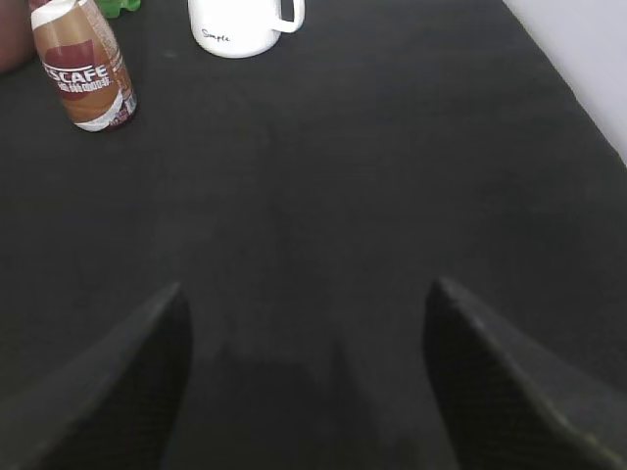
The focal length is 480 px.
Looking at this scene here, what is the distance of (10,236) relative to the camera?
0.33 metres

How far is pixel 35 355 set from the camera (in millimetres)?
280

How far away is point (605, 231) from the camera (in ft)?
1.10

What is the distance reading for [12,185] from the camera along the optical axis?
0.35 metres

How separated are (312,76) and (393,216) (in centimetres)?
16.4

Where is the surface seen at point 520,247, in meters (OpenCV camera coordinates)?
(0.139, 0.020, 0.328)

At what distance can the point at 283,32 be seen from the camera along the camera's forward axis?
468mm

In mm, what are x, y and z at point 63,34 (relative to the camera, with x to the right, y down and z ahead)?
(-167, -121, 321)

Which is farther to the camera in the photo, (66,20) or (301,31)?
(301,31)

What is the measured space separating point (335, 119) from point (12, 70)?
0.953 feet

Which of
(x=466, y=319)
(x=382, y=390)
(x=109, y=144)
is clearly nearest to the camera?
(x=466, y=319)

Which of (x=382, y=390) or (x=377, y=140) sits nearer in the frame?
(x=382, y=390)

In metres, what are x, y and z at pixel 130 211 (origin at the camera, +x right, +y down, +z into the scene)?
(-0.131, -0.004, 0.342)

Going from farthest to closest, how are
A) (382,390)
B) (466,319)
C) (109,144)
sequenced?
(109,144)
(382,390)
(466,319)

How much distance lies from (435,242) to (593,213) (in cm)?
11.8

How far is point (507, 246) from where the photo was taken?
329 millimetres

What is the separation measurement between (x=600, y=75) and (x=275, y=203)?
330 millimetres

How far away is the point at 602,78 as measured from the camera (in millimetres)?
444

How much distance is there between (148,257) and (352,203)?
145mm

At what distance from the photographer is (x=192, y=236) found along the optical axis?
1.083 feet

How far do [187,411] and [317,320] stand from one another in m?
0.09

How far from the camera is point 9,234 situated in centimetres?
32.9

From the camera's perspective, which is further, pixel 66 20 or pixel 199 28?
pixel 199 28
